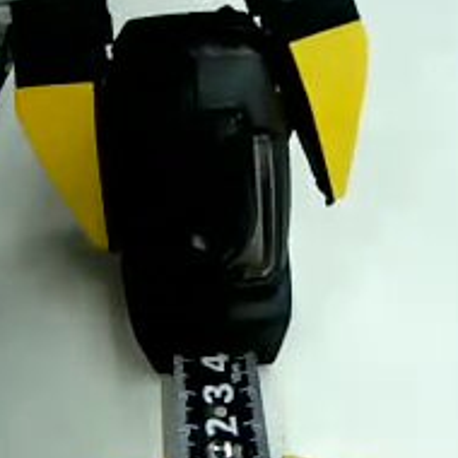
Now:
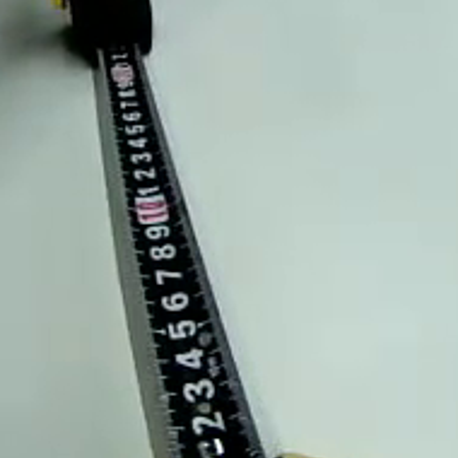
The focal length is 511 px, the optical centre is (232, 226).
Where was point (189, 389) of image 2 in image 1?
moved
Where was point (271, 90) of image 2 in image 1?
out of view
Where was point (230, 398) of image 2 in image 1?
moved
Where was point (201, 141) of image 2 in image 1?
out of view
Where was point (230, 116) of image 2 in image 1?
out of view
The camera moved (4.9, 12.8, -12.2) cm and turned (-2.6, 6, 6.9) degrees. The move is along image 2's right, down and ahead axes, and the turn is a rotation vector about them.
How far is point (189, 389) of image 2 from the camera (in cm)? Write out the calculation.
Same point in image 1: it moved, so can't triangulate
Depth ≈ 13.2 cm
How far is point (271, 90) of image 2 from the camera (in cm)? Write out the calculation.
Same point in image 1: out of view, so can't triangulate
Depth ≈ 24.6 cm
